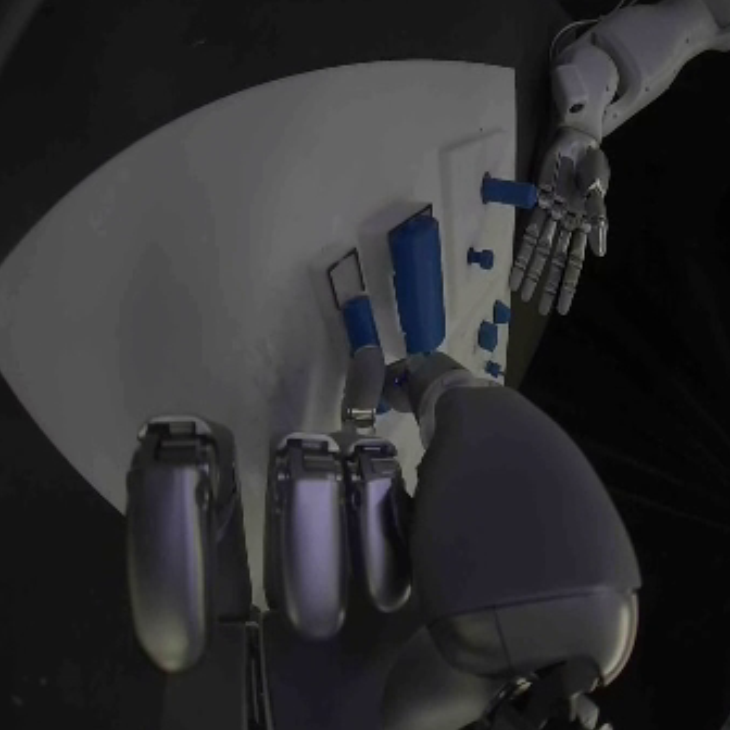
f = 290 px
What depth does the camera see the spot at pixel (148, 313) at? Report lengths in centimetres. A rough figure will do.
9 cm
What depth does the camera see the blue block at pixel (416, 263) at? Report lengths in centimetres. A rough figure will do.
14 cm
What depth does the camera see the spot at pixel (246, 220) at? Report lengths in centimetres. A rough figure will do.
10 cm
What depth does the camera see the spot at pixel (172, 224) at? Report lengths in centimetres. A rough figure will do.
8 cm
